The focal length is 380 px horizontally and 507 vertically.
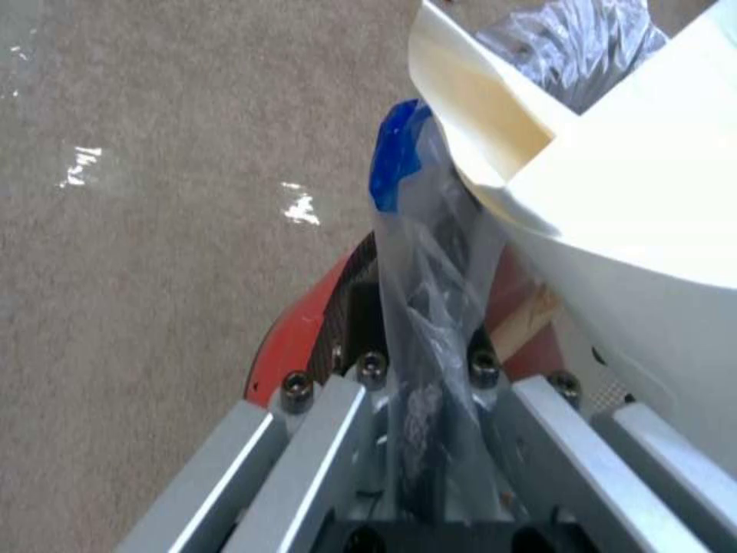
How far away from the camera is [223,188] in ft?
1.53

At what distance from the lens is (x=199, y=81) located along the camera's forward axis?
0.49 metres

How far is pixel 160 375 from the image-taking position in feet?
1.26

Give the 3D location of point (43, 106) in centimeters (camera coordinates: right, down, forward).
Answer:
(-35.5, -13.8, 40.8)

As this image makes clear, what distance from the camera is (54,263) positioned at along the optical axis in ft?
1.22

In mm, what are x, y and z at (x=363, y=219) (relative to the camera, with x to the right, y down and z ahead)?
(-7, -59, 537)

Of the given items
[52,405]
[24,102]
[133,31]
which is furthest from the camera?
[133,31]

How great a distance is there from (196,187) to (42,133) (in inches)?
6.13

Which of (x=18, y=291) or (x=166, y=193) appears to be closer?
(x=18, y=291)

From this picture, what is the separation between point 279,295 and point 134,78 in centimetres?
26.7

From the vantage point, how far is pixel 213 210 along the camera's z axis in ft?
1.49

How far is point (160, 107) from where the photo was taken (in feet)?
1.51

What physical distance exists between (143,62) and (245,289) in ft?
0.83

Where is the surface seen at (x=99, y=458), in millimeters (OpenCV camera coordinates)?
(-249, 127, 346)

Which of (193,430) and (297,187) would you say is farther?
(297,187)

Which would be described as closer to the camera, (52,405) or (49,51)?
(52,405)

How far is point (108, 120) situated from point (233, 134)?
0.453ft

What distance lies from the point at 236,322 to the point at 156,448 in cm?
12.1

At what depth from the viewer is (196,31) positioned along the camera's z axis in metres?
0.51

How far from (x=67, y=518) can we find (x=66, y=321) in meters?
0.14

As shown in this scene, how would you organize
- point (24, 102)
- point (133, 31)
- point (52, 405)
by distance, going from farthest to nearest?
point (133, 31) → point (24, 102) → point (52, 405)

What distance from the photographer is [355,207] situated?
0.54 metres

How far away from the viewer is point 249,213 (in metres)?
0.47
